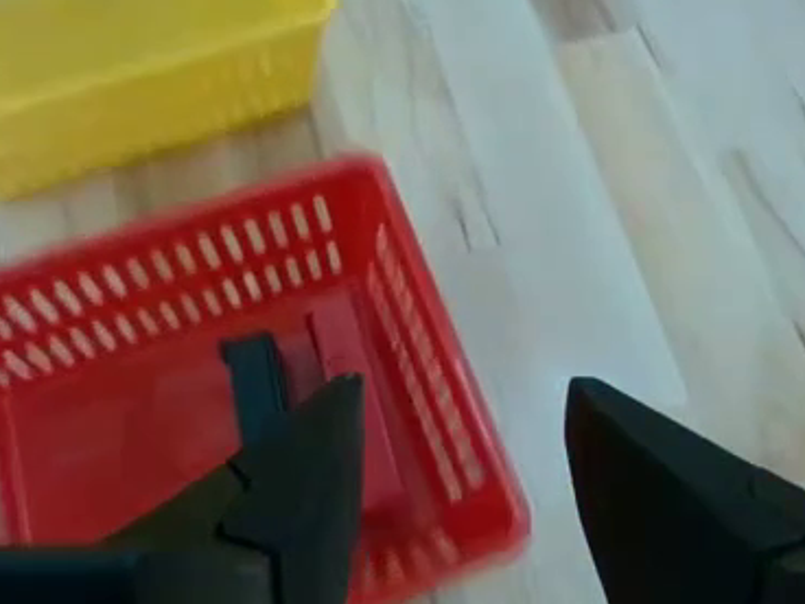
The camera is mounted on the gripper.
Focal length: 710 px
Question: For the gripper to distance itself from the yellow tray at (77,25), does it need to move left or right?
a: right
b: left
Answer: a

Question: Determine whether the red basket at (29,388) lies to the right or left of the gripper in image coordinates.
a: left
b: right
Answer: a

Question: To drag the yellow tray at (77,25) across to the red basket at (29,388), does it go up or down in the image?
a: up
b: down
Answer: b

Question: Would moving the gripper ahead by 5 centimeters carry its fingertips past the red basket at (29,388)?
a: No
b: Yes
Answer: a

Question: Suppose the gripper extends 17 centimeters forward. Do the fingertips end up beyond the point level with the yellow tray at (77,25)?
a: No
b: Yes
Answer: a

